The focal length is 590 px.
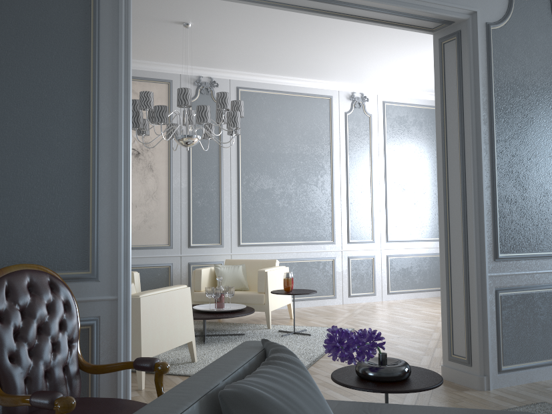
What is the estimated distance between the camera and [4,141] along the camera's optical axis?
238cm

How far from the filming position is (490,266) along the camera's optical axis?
3.51 meters

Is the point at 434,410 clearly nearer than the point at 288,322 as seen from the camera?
Yes

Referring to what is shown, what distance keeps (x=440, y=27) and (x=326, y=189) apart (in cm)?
377

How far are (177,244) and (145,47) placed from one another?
6.87 ft

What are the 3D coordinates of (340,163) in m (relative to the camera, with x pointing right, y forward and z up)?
(0.80, 7.39, 0.55)

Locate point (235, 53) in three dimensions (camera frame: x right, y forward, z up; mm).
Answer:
(-413, 6050, 1578)

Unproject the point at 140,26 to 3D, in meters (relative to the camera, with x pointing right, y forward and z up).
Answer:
(-1.20, 5.18, 1.60)

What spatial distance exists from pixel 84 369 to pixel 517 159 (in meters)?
2.76

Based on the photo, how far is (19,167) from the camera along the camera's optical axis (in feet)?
7.88

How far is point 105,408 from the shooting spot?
2090 mm

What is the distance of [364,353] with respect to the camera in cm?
207

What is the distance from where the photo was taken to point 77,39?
2522 millimetres

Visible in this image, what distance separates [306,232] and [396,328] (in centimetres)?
194

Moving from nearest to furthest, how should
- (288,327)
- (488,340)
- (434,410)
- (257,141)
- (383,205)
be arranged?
1. (434,410)
2. (488,340)
3. (288,327)
4. (257,141)
5. (383,205)

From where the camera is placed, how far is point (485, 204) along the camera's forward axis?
11.5ft

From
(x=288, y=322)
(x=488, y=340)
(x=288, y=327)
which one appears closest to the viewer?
(x=488, y=340)

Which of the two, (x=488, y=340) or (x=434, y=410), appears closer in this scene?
(x=434, y=410)

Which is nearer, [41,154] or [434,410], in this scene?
[434,410]

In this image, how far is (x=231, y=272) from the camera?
238 inches

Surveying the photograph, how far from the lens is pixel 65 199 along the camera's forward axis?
97.6 inches

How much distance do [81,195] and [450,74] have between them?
7.78ft

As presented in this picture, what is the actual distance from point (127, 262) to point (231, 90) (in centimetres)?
447
